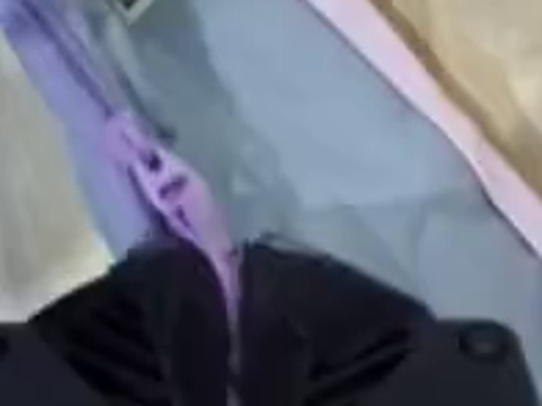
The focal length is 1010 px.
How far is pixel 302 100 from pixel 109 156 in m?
0.060

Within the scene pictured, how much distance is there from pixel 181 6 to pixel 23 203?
124 mm

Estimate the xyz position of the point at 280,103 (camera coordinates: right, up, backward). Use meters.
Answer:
(0.002, 0.023, -0.236)

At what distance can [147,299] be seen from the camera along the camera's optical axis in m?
0.176

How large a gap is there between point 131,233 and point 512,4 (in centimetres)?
12.5

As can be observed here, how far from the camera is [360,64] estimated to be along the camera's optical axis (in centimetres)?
24.3

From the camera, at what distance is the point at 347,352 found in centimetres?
16.8

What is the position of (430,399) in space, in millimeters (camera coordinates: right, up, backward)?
(24, -30, -153)

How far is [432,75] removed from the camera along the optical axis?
0.275 m

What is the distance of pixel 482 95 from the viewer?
27.3cm

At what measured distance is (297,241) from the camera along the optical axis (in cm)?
22.2

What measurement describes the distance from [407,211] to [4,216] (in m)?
0.157

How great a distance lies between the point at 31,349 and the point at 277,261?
48 mm

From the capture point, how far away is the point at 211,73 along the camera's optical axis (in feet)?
0.769

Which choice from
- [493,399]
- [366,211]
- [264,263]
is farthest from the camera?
[366,211]

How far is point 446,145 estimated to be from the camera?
0.246 metres

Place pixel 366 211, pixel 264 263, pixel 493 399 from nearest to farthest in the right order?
pixel 493 399
pixel 264 263
pixel 366 211

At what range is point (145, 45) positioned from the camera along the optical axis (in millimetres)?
232

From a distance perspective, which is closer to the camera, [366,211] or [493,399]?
[493,399]

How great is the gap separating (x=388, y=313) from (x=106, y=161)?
0.062 meters

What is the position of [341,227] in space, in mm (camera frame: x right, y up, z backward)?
(16, -6, -233)

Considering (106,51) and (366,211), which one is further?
(366,211)

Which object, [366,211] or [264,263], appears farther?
[366,211]
